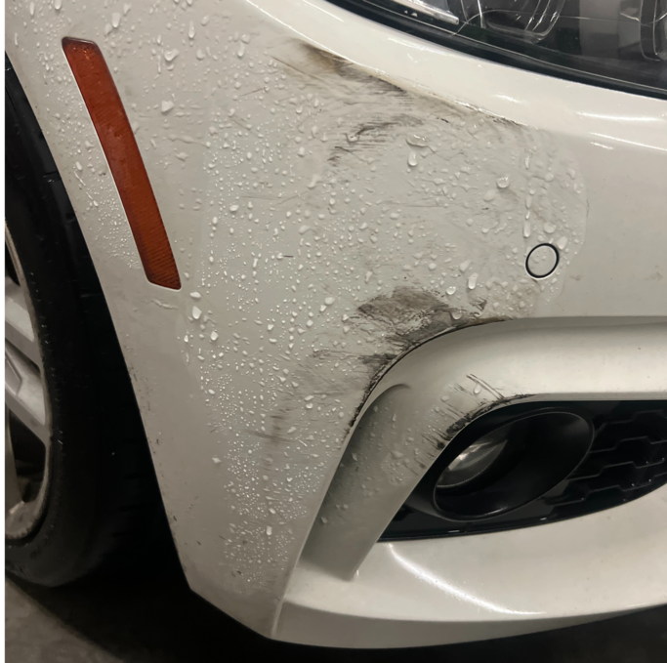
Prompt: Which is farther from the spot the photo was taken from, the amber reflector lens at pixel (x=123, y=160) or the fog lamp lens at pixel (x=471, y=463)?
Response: the fog lamp lens

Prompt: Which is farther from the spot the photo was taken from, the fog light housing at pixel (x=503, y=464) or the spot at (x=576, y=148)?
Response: the fog light housing at pixel (x=503, y=464)

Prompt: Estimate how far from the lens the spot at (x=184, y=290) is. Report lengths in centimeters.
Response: about 60.0 centimeters

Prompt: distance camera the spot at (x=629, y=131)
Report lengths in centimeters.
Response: about 57.4 centimeters

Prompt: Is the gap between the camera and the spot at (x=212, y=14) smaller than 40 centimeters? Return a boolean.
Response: false

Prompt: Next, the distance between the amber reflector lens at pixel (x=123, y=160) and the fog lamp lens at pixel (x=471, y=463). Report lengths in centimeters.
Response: about 35.1 centimeters

